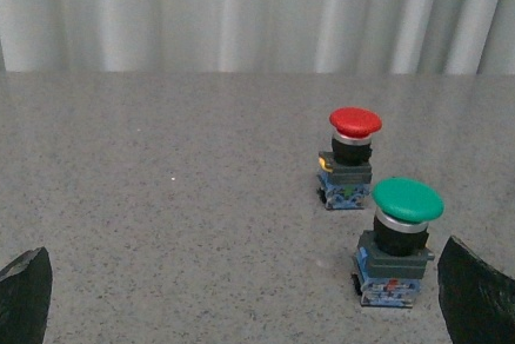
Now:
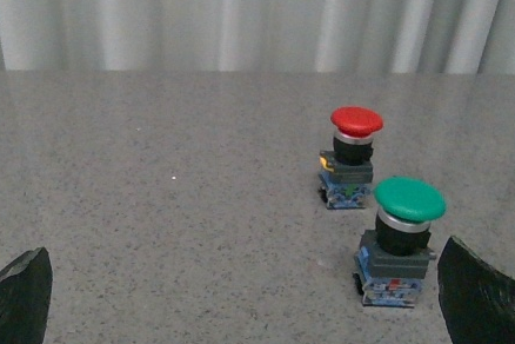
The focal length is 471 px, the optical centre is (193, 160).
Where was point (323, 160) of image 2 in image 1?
[322, 161]
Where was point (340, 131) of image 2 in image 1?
[339, 132]
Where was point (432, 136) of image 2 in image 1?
[431, 136]
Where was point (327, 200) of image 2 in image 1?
[326, 201]
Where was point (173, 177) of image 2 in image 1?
[172, 178]
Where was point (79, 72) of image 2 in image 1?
[79, 73]
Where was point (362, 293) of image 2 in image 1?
[360, 294]
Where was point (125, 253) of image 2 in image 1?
[124, 254]
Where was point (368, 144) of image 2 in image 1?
[367, 145]
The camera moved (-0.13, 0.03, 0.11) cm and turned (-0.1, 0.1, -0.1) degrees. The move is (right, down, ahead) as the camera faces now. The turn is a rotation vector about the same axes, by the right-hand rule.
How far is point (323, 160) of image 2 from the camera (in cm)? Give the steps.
Same point in image 1: (322, 161)
Lens distortion: small
Corrected for the turn = (322, 161) rotated by (0.1, -0.1, 0.1) degrees = (321, 160)
Disparity in x = 321 − 323 = -2 px, too small to triangulate
Depth ≈ 37.3 cm
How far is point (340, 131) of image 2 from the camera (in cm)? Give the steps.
Same point in image 1: (339, 132)
Lens distortion: small
Corrected for the turn = (339, 132) rotated by (0.1, -0.1, 0.1) degrees = (338, 131)
Disparity in x = 338 − 340 = -2 px, too small to triangulate
Depth ≈ 35.0 cm
